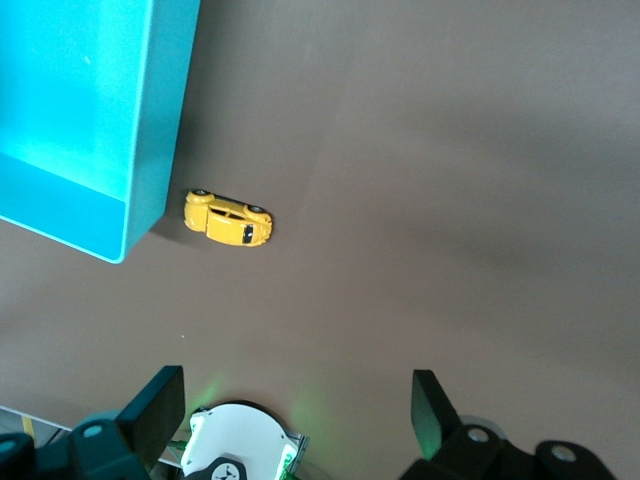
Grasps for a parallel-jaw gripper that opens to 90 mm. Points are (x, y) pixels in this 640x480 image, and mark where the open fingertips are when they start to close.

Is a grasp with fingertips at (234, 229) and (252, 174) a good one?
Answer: No

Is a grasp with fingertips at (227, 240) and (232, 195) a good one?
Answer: Yes

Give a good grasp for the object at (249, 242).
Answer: [[224, 246], [231, 187]]

